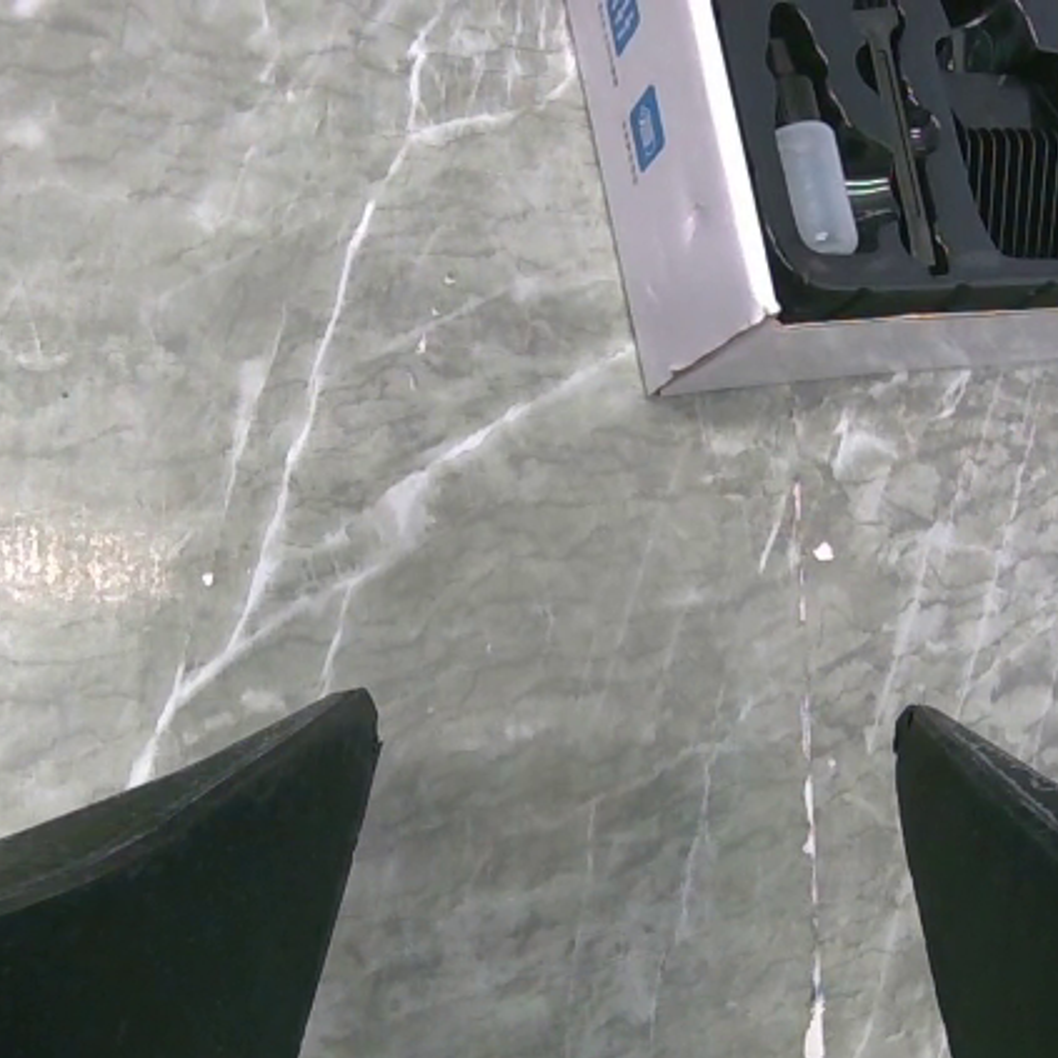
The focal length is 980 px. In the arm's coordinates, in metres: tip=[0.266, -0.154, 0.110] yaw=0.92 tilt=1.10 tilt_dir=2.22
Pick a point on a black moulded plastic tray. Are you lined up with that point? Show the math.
Black moulded plastic tray: pixel (1016, 106)
Where the gripper would land if it went straight down: (456, 733)
Gap right in the image ≈ 0.136 m
Gap up in the image ≈ 0.176 m
Image right, in the arm's axes = (cos(yaw), sin(yaw)) = (cos(0.92), sin(0.92)) = (0.606, 0.796)
Image up, in the arm's axes = (-sin(yaw), cos(yaw)) = (-0.796, 0.606)
Move = gap right × image right + gap up × image up = 0.136 × (0.606, 0.796) + 0.176 × (-0.796, 0.606) = (-0.058, 0.215) m
Goal = tip + move = (0.266, -0.154) + (-0.058, 0.215) = (0.208, 0.061) m
Length of the move = √((-0.058)² + 0.215²) = 0.223 m
Lined up (within 0.02 m)? 0.223 ≥ 0.02, so no
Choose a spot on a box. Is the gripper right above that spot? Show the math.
Box: pixel (684, 206)
Where the gripper would land if it went straight down: (456, 733)
Gap right in the image ≈ 0.036 m
Gap up in the image ≈ 0.123 m
Image right, in the arm's axes = (cos(yaw), sin(yaw)) = (cos(0.92), sin(0.92)) = (0.606, 0.796)
Image up, in the arm's axes = (-sin(yaw), cos(yaw)) = (-0.796, 0.606)
Move = gap right × image right + gap up × image up = 0.036 × (0.606, 0.796) + 0.123 × (-0.796, 0.606) = (-0.076, 0.103) m
Goal = tip + move = (0.266, -0.154) + (-0.076, 0.103) = (0.190, -0.051) m
Length of the move = √((-0.076)² + 0.103²) = 0.128 m
Lined up (within 0.02 m)? 0.128 ≥ 0.02, so no
